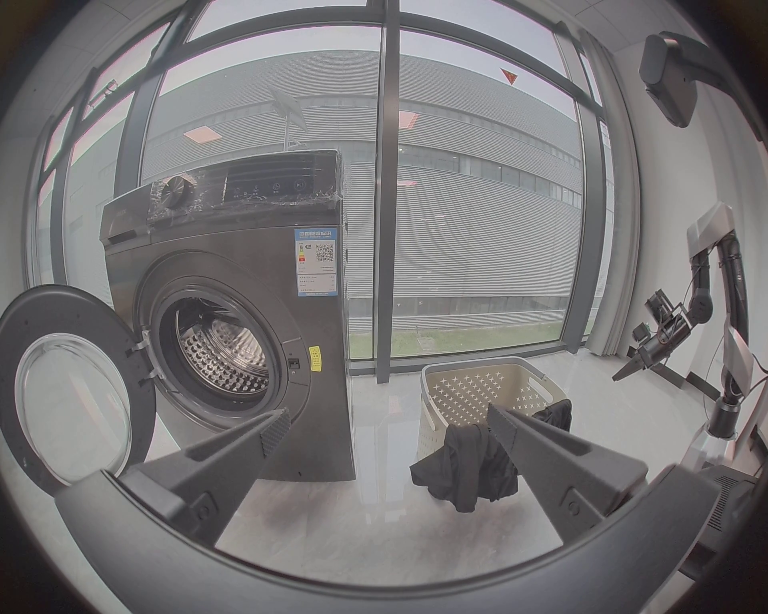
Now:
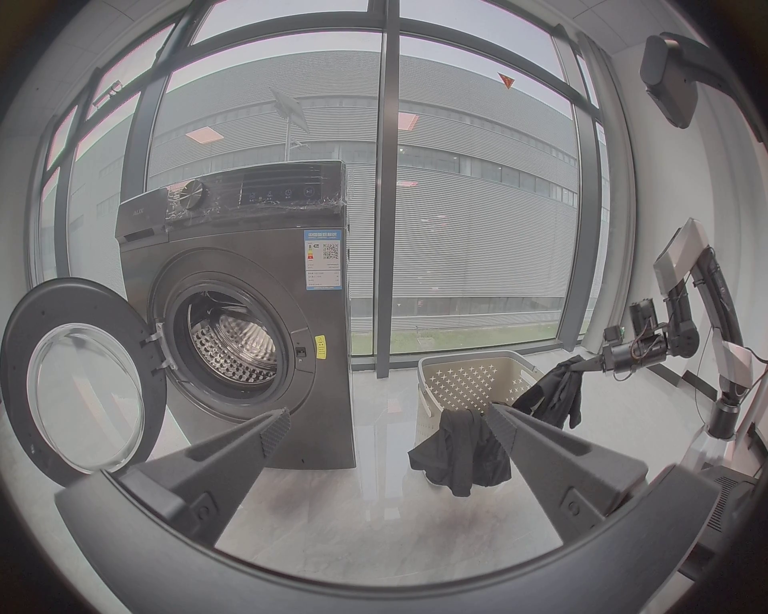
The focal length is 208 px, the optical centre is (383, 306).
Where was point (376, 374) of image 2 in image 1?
[376, 379]
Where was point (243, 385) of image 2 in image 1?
[235, 396]
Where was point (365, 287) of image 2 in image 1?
[365, 287]
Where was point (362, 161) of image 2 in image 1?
[361, 160]
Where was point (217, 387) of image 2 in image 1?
[208, 398]
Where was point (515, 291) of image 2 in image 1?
[517, 292]
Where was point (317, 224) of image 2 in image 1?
[309, 222]
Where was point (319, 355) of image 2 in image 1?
[314, 367]
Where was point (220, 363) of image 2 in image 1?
[212, 371]
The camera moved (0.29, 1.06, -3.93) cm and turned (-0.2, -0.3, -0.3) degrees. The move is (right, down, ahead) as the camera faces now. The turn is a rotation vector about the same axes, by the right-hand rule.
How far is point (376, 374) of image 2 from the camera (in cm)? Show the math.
In image 1: (376, 379)
Lens distortion: small
With the camera's turn undone = (376, 379) rotated by (0.2, 0.3, 0.3) degrees = (377, 378)
Parallax in y = 378 − 374 = 4 px, too small to triangulate
Depth by eye ≈ 110.1 cm
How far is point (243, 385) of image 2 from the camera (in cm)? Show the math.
In image 1: (235, 396)
Lens distortion: too large to triangulate
Depth by eye ≈ 50.1 cm
